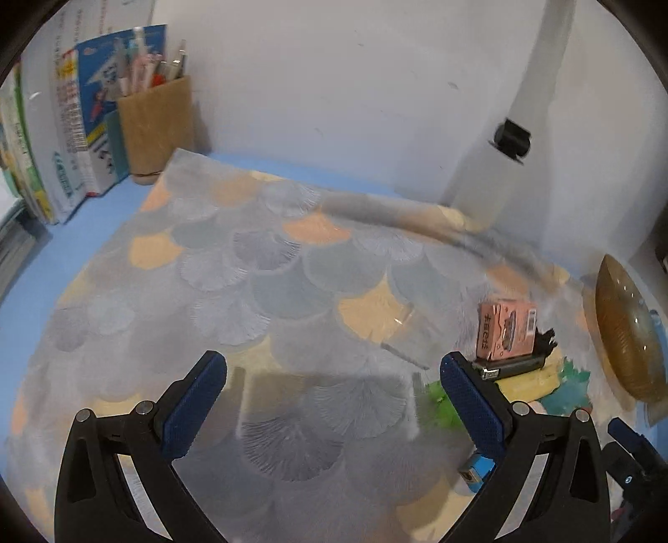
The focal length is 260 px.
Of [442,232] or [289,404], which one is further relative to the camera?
[442,232]

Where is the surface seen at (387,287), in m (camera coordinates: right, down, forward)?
(0.040, 0.003, 0.177)

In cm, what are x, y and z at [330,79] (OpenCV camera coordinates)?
(0.0, -20.8, 20.6)

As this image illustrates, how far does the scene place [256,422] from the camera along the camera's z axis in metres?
0.114

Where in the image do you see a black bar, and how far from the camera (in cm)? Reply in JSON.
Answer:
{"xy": [514, 368], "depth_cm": 13.4}

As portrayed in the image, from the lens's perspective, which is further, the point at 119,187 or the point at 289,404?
the point at 119,187

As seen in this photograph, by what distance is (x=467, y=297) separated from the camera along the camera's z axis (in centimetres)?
17.4

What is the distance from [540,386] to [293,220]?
9.13 inches

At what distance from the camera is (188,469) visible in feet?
0.289

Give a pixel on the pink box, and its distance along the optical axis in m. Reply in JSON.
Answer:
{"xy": [505, 330], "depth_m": 0.141}

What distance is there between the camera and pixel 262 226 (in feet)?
0.658

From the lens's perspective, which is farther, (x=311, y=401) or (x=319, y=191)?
(x=319, y=191)

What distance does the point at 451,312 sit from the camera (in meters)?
0.168

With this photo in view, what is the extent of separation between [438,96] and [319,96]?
4.87 inches

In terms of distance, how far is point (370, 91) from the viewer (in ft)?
0.681

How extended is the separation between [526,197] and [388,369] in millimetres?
264

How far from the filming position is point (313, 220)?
0.207 metres

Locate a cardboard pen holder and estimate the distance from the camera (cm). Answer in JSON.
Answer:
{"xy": [155, 125], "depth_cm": 18.4}

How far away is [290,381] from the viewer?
13.2cm

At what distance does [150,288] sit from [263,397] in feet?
0.362
